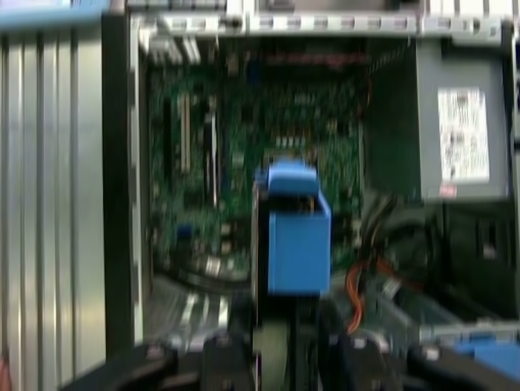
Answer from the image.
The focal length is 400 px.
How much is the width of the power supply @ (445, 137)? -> 14.8 cm
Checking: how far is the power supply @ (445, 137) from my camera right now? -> 34.2 cm
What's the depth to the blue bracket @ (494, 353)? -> 32.6 cm
